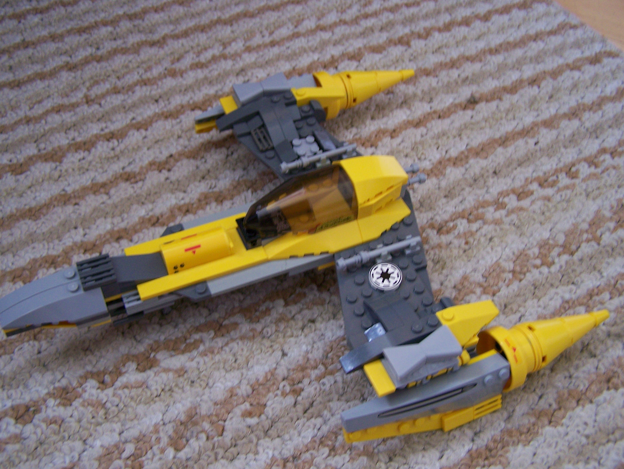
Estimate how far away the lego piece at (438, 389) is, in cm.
30.8
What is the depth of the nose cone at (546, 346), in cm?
33.2
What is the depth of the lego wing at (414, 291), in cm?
33.4
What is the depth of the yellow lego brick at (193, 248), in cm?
33.7
